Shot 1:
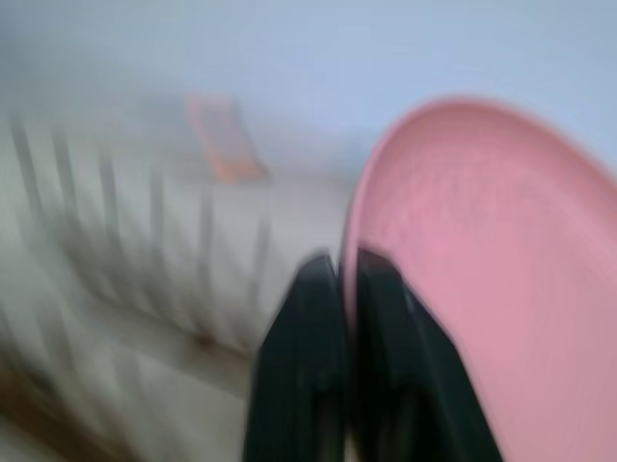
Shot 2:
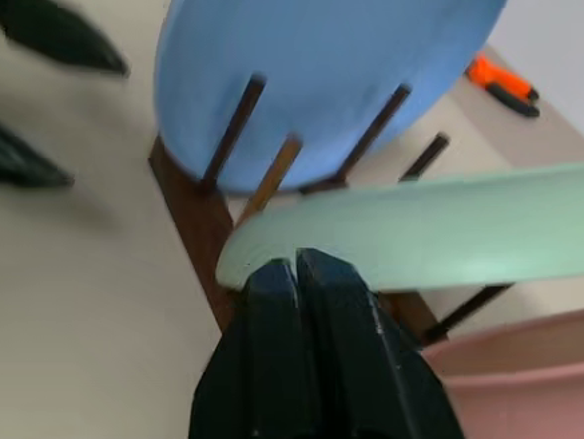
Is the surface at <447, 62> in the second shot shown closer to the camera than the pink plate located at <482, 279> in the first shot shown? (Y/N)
N.

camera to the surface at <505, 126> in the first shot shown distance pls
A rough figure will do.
17 cm.

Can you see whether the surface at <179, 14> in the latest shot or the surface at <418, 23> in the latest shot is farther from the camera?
The surface at <418, 23> in the latest shot.

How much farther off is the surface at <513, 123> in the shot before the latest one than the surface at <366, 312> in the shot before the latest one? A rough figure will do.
10 cm.

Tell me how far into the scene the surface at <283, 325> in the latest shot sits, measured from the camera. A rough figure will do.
7 cm.

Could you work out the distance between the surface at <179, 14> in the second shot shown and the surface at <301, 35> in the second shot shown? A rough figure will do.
9 cm.

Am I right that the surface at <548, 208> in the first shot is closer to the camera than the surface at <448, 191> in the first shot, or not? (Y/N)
N.

